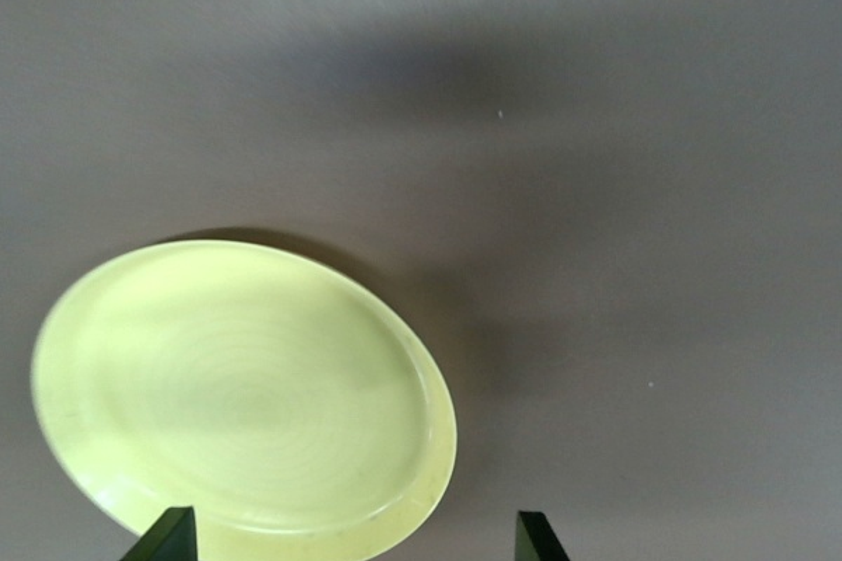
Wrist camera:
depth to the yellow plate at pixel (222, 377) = 25cm
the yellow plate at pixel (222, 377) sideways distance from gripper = left by 7cm
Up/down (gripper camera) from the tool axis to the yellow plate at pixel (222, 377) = up
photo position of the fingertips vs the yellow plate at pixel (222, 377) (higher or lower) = lower
